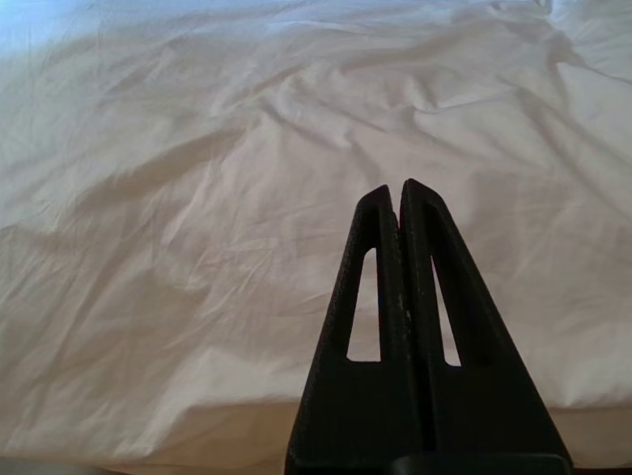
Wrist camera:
Point x=489, y=151 appears at a camera distance of 34.7 centimeters.
The distance between the lens and point x=86, y=141 is 38.7 centimeters.
Point x=425, y=39 has a depth from the camera of 49.6 centimeters.
